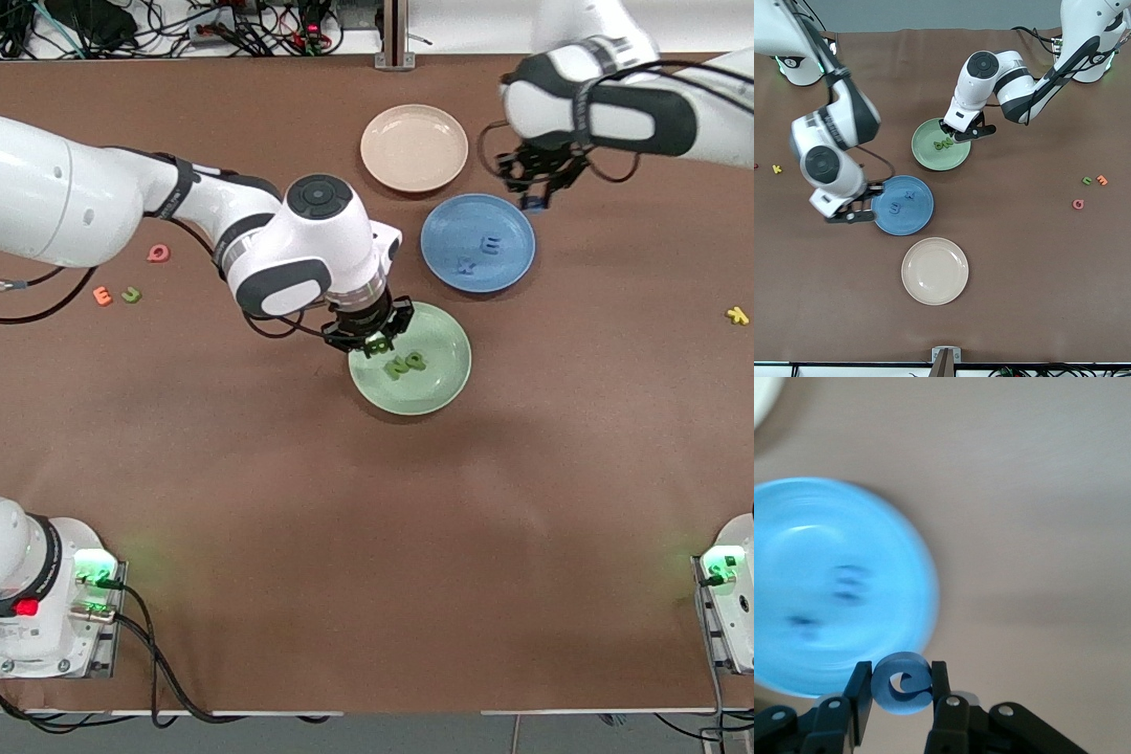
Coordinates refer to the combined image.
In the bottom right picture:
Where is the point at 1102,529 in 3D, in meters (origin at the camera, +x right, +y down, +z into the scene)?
(0.141, -0.032, 0.277)

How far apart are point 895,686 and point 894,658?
5.0 cm

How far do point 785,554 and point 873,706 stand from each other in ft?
0.592

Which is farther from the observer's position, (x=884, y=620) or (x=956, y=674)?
(x=956, y=674)

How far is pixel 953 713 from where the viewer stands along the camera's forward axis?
0.359 feet

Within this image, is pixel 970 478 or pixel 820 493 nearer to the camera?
pixel 820 493

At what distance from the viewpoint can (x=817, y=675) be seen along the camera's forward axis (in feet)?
0.913

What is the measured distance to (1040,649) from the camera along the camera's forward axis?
30.6cm

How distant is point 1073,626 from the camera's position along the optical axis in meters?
0.302

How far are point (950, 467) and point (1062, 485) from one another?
0.096 metres

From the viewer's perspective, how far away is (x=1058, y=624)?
0.985ft

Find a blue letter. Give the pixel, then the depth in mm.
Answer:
[903,683], 145 mm

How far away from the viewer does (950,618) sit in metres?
0.289

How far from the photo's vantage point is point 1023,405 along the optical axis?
242mm

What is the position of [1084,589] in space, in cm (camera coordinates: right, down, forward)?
(13.2, 2.2, 29.2)

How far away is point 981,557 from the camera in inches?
10.83

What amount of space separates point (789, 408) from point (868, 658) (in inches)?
8.79
